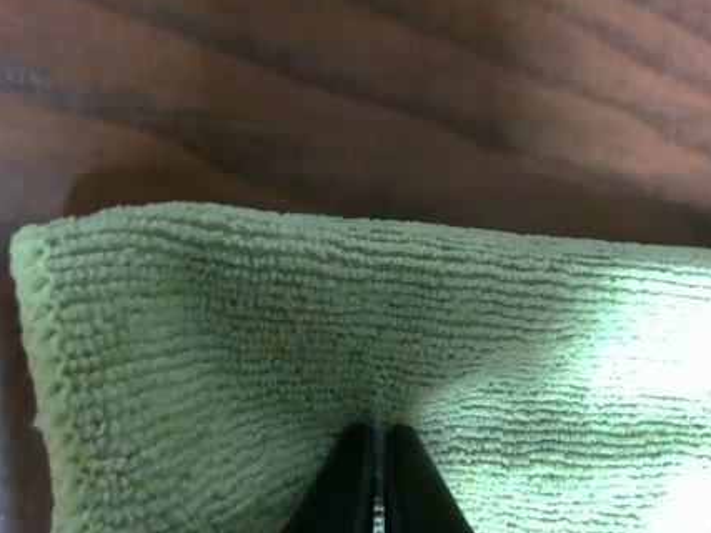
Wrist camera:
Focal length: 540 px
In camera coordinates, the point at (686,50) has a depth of 11 cm.
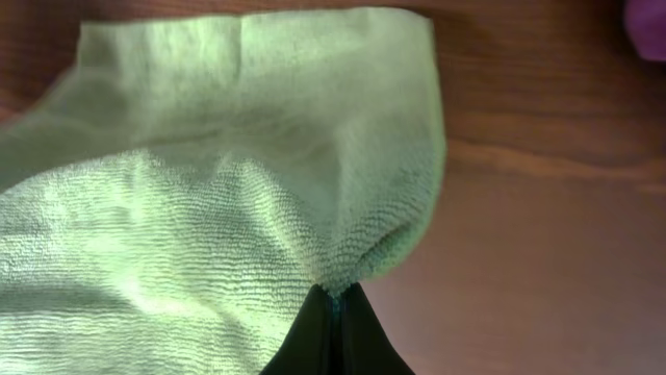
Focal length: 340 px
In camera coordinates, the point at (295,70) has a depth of 28 cm.
